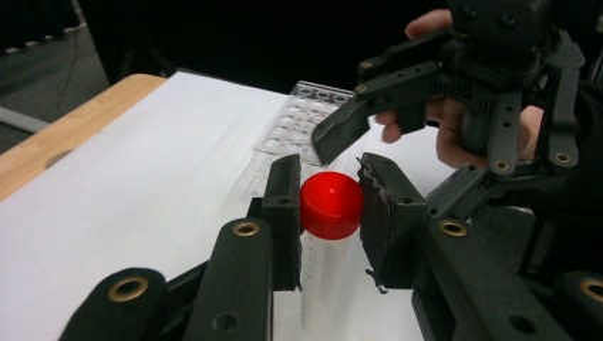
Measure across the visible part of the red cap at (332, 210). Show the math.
Physical span ≈ 2.0 cm
Edges: (332, 172), (332, 239)
Span in pixels = 239 − 172 = 67 px
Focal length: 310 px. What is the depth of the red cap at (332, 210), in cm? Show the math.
Distance from the camera = focal length × physical span ÷ span in pixels = 310 × 2.0 ÷ 67 = 9.3 cm
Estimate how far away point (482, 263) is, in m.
0.06
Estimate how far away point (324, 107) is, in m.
0.39
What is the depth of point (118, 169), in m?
0.38
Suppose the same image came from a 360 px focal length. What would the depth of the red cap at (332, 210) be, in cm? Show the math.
Distance from the camera = focal length × physical span ÷ span in pixels = 360 × 2.0 ÷ 67 = 10.7 cm
